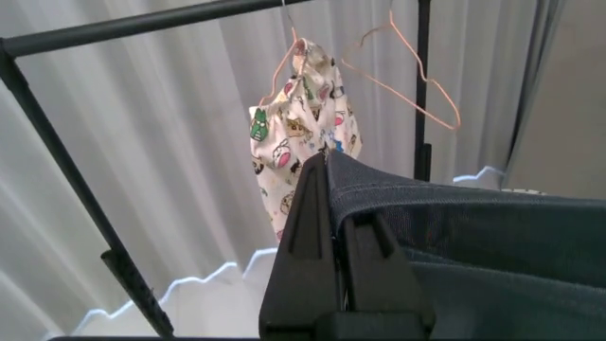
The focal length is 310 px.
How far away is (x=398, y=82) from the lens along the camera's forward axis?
4.414 ft

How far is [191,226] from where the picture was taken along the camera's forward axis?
4.393ft

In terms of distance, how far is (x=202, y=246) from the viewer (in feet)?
4.607

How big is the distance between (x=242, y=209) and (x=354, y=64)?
78.4cm

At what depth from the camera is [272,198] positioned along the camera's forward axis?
51.6 centimetres

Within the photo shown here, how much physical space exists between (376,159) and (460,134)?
1.743 ft

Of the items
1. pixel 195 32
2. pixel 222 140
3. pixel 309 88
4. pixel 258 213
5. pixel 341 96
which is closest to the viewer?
pixel 309 88

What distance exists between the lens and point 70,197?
111.3cm

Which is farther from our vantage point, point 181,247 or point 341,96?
point 181,247

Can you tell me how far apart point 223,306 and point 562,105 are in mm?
1667

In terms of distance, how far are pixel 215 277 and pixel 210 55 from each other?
990mm

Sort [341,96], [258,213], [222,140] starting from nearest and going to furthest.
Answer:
[341,96]
[222,140]
[258,213]

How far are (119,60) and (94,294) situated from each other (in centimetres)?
99.9

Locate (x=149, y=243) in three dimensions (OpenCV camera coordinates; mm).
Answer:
(-649, 305, 1313)

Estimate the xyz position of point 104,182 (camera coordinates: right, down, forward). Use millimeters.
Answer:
(-722, 35, 1127)

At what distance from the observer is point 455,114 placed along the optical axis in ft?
5.115

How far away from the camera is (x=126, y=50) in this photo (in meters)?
0.969

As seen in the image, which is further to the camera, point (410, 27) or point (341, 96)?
point (410, 27)

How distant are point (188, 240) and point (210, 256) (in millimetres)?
145

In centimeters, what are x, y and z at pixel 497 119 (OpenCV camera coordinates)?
(106.6, -28.7, 165.4)

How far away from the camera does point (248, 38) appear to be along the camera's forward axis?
106.7 cm

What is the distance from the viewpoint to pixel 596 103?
1.174 metres
